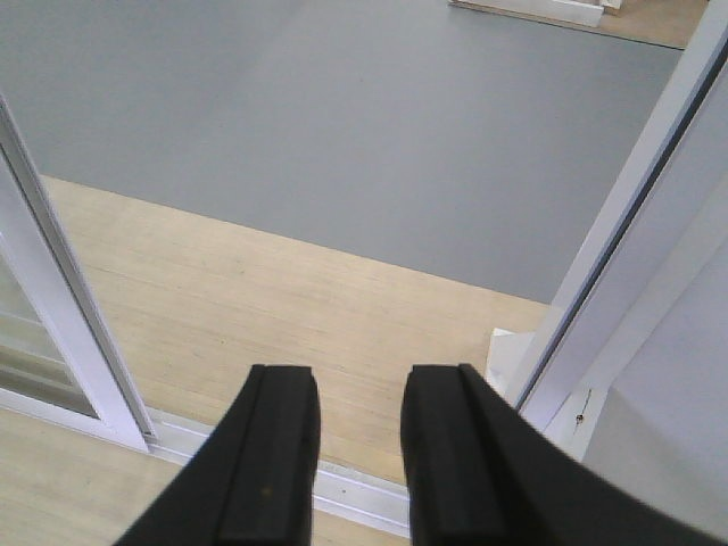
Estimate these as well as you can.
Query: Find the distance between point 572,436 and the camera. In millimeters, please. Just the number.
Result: 528
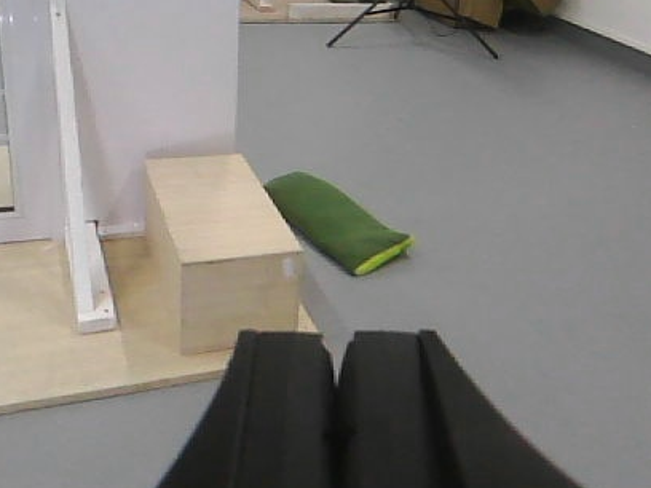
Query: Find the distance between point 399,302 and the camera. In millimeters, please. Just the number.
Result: 1795
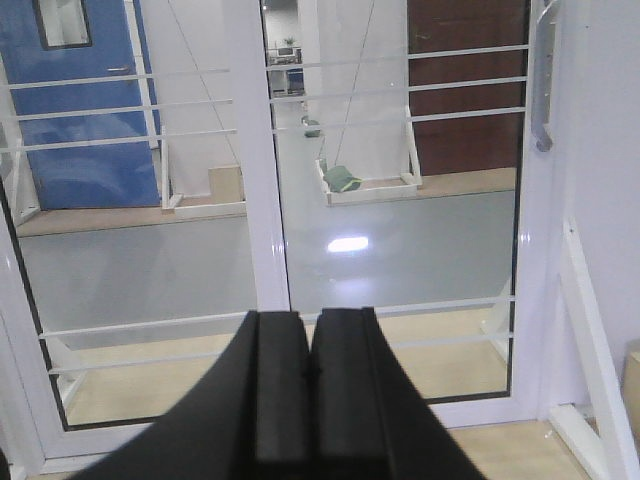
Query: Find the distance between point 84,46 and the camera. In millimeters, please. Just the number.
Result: 1001
